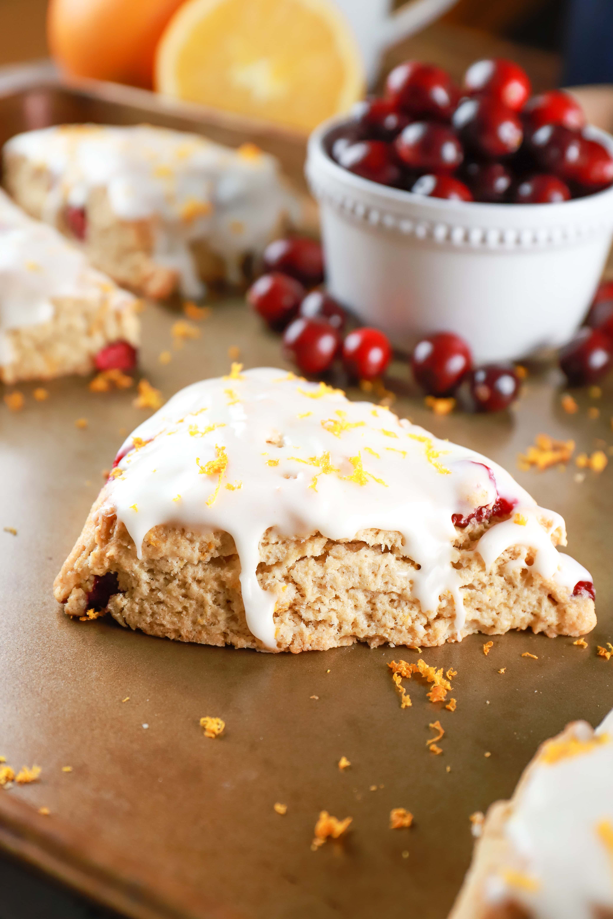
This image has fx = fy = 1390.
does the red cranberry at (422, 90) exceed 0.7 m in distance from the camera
No.
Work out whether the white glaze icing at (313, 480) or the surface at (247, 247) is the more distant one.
The surface at (247, 247) is further away.
